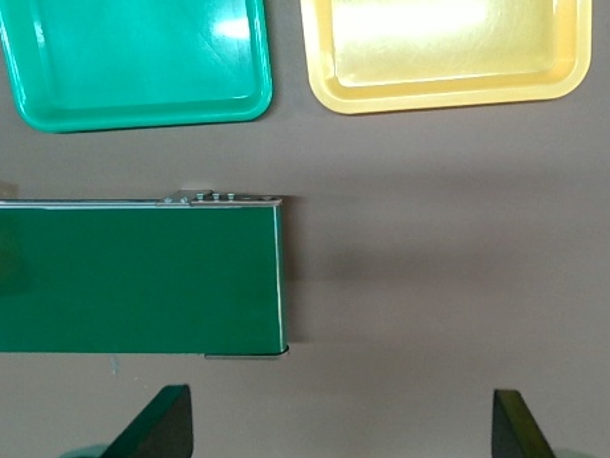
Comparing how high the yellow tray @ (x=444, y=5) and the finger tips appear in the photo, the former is higher.
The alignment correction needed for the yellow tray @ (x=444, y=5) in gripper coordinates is 3 inches right and 9 inches up.
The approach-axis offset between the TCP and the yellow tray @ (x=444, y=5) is 14 inches.
